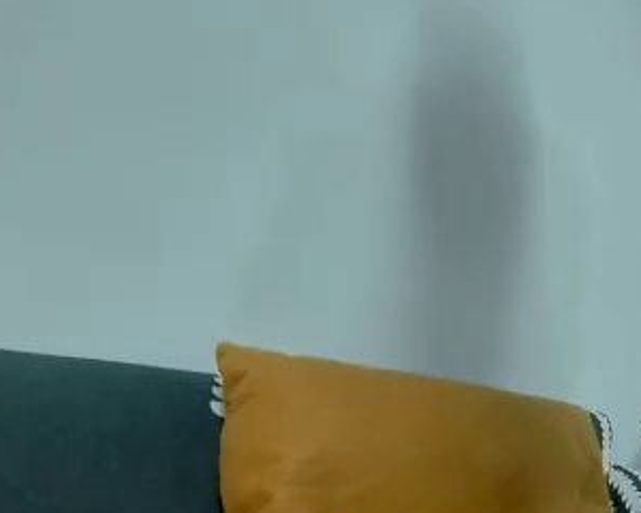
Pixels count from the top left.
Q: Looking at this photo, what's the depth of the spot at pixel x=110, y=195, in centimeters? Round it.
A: 34 centimeters.
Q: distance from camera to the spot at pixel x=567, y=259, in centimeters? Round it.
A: 50 centimeters.
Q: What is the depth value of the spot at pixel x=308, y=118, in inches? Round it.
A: 16 inches.
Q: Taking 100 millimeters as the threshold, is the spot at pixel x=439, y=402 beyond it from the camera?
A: Yes.
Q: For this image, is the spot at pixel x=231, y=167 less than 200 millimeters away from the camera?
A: No.
